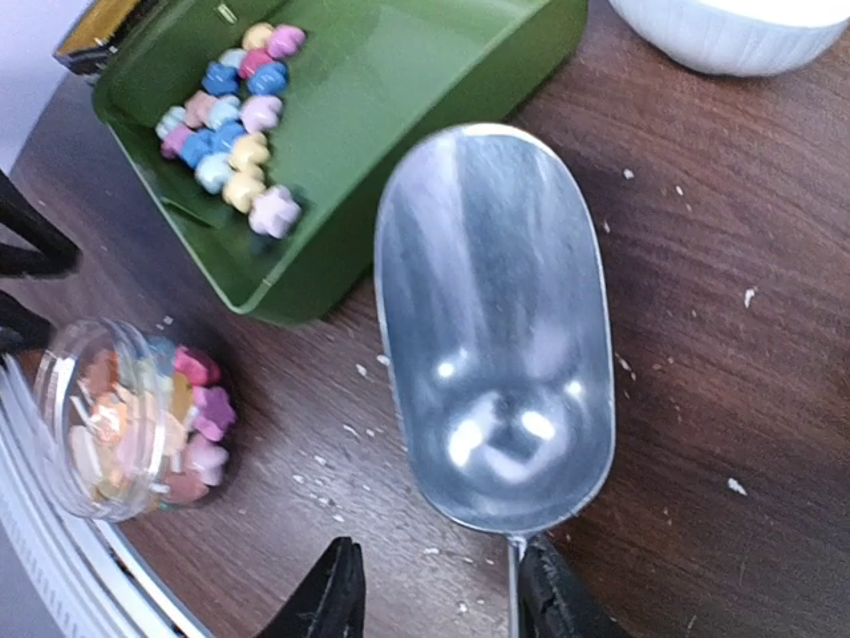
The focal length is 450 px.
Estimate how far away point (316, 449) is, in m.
0.172
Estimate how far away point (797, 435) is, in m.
0.121
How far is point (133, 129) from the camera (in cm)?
22.3
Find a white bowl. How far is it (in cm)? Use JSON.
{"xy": [712, 36], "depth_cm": 11.4}
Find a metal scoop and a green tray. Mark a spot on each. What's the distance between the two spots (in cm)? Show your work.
Metal scoop: at (492, 285), depth ≈ 11.4 cm
Green tray: at (388, 72), depth ≈ 20.4 cm
Difference in the image plane ≈ 12.0 cm
Depth difference = 20.4 - 11.4 = 9.0 cm
Distance = √(difference in the image plane² + depth difference²) = √(12.0² + 9.0²) = 15.0 cm
